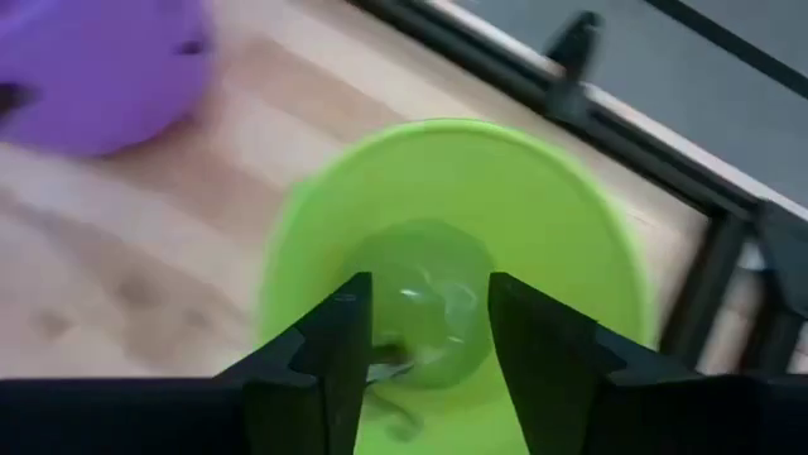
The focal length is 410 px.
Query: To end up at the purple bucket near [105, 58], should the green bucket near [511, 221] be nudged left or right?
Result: left
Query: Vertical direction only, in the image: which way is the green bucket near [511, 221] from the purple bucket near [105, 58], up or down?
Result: down
